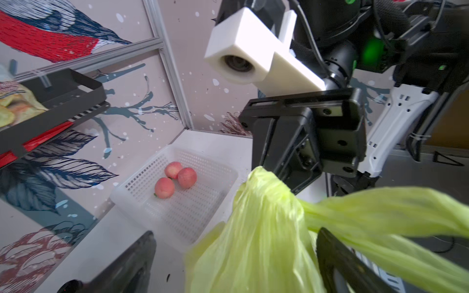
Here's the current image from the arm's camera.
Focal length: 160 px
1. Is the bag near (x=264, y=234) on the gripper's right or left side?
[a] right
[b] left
a
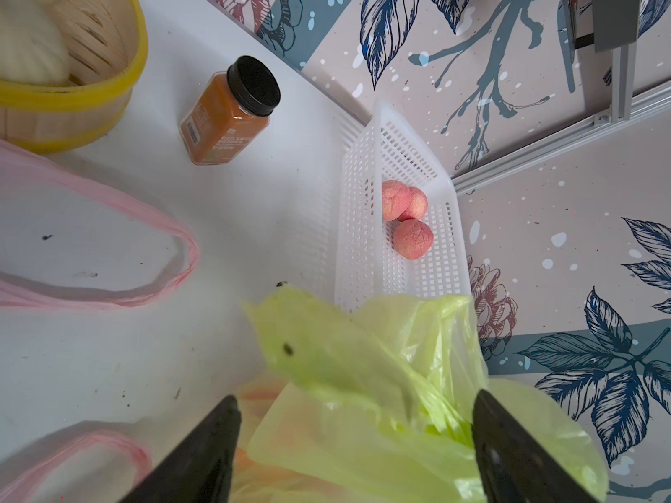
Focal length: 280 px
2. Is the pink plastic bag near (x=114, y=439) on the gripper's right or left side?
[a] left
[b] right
a
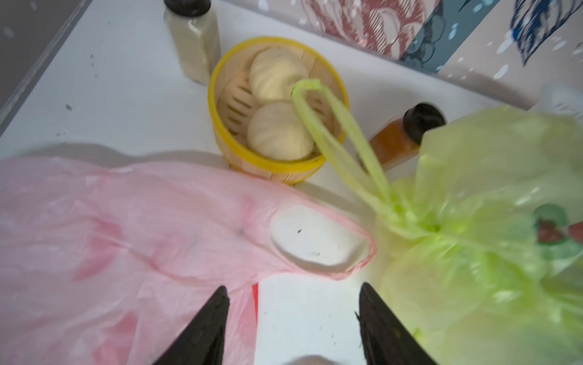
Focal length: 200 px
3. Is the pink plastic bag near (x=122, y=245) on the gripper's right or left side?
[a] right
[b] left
b
